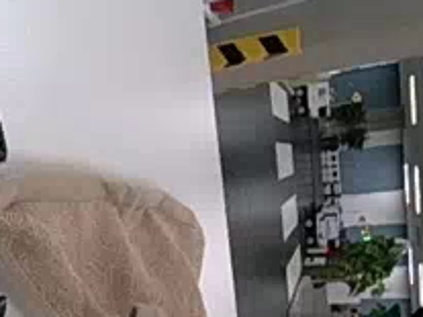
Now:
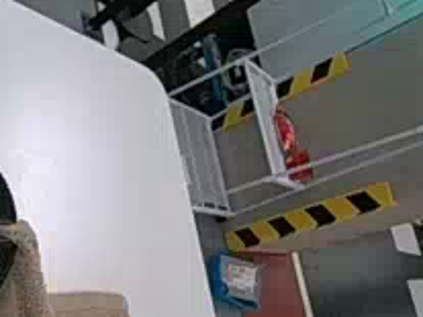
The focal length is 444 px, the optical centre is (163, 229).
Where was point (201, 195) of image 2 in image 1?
hidden
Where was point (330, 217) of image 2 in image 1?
[239, 58]
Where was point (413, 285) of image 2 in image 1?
[279, 148]
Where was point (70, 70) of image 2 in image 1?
out of view
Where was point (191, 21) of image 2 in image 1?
out of view
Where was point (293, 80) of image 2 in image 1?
out of view
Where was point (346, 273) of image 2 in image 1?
[230, 126]
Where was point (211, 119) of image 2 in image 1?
out of view
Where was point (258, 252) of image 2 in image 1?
hidden
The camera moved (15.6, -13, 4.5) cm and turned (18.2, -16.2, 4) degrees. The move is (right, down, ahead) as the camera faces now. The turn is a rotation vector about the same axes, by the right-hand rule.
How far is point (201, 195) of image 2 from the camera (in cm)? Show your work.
In image 1: hidden, so can't triangulate
Depth by eye ~ 207.3 cm
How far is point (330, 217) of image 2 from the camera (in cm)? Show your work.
In image 1: (239, 58)
Lens distortion: small
With the camera's turn undone = (239, 58) rotated by (-18.2, 16.2, -4) degrees = (361, 190)
Disparity in x = 361 - 330 = 31 px
Pixels from centre = 361 - 163 = 198 px
Depth = (focal length * move right - pixels from centre * move ahead) / disparity = (444 * 15.6 - 198 * 4.5) / 31 = (6926.4 - 891) / 31 = 6035.4 / 31 = 194.7 cm
